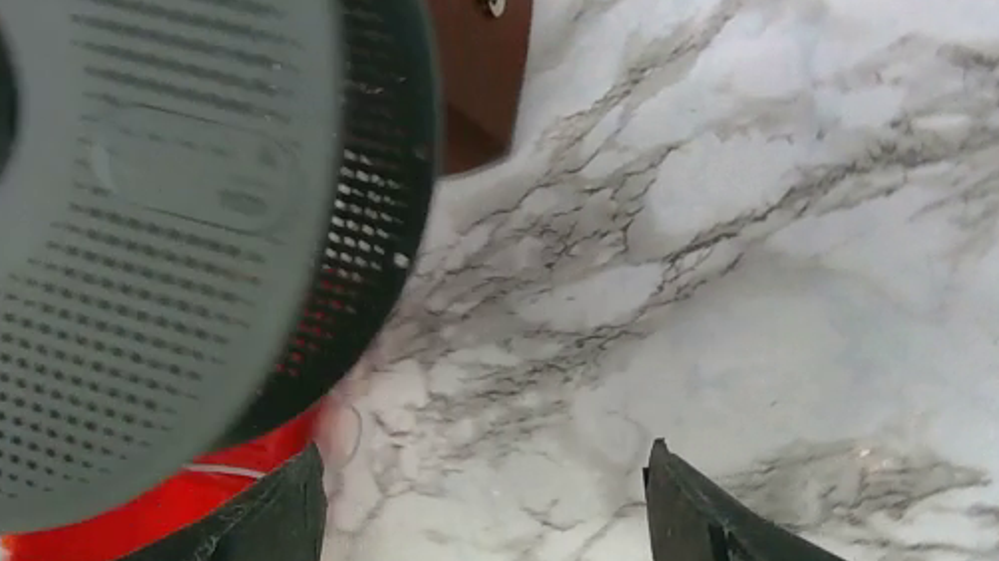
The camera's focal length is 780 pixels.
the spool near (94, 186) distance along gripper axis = 2.0 inches
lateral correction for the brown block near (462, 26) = 0.7 inches to the left
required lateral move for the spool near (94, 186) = Left
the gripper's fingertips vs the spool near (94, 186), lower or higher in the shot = Lower
